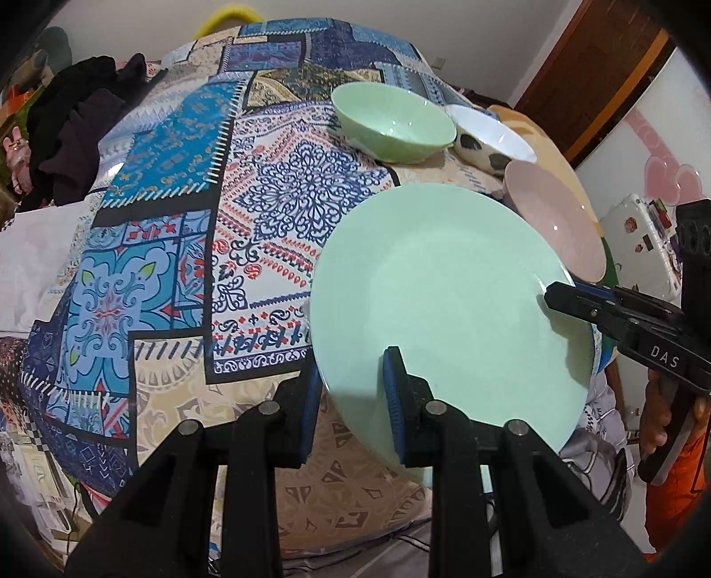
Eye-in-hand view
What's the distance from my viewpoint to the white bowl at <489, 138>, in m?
0.34 m

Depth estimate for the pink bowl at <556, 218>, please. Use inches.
10 in

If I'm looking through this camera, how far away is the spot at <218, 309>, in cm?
18 cm

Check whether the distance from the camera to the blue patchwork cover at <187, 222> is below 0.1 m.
no

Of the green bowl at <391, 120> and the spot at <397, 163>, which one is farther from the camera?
the green bowl at <391, 120>

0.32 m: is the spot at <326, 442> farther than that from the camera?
no

